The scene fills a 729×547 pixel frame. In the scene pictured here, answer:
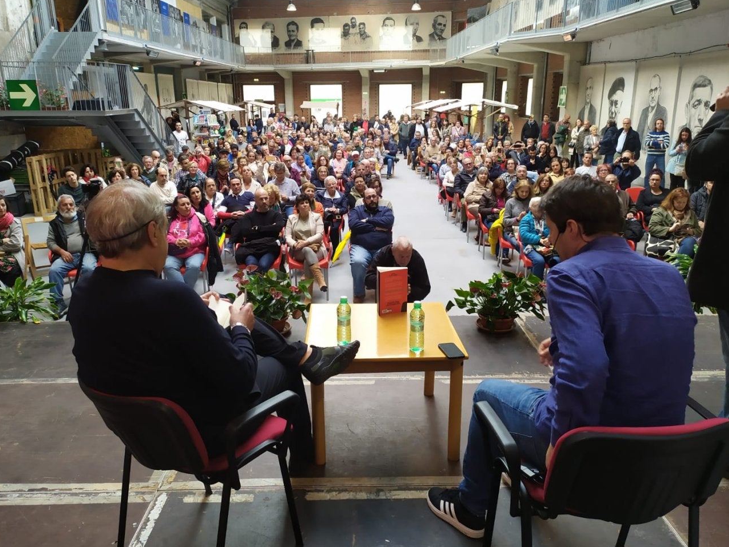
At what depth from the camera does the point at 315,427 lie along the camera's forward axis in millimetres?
2552

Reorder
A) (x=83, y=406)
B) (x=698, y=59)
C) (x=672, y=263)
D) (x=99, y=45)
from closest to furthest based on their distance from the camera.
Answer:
(x=83, y=406) → (x=672, y=263) → (x=698, y=59) → (x=99, y=45)

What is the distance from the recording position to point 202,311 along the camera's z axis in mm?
1669

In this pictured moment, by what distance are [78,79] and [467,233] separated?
8.09 meters

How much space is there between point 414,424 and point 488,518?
39.0 inches

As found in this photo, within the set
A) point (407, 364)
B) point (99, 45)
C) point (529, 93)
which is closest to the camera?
point (407, 364)

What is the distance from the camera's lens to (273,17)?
2783cm

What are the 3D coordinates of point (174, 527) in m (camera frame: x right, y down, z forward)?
(-0.75, 1.01, 2.18)

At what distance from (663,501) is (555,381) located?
42 cm

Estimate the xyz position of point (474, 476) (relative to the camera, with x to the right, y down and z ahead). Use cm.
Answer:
(41, 76, 206)

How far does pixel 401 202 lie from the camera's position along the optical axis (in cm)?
1137

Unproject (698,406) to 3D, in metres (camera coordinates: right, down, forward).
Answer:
(1.18, 0.47, 1.97)

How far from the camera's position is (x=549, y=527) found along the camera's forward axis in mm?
2162

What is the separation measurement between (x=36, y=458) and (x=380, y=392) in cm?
178

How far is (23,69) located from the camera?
10576 millimetres

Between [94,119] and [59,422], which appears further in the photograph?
[94,119]

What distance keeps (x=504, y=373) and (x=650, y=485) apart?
1970 mm

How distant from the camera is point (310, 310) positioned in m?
3.17

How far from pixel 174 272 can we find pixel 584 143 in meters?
10.5

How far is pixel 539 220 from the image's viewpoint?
5.85m

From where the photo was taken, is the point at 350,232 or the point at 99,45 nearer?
the point at 350,232

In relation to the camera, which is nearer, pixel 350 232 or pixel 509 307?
pixel 509 307

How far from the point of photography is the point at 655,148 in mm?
10234
